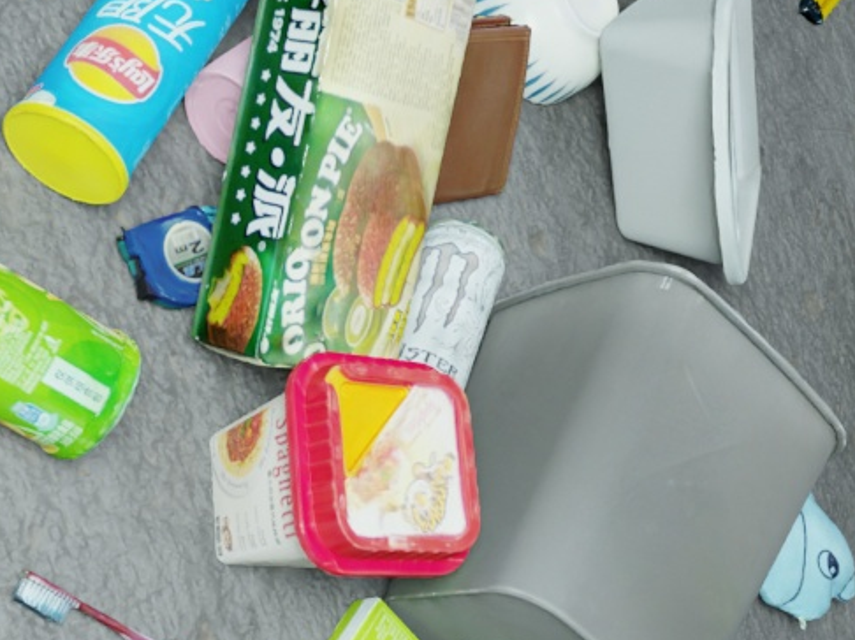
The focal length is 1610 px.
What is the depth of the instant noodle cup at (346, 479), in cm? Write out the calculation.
Edges: (212, 464), (476, 464)
True size ~ 14.2 cm
Size in the image = 476 - 212 = 264 px
Depth = focal length * true size / size in the image = 1610 * 14.2 / 264 = 86.6 cm
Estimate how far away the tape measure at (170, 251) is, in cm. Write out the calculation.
Edges: (190, 206), (189, 308)
True size ~ 5.7 cm
Size in the image = sqrt((190 - 189)**2 + (308 - 206)**2) = 102 px
Depth = focal length * true size / size in the image = 1610 * 5.7 / 102 = 90.0 cm
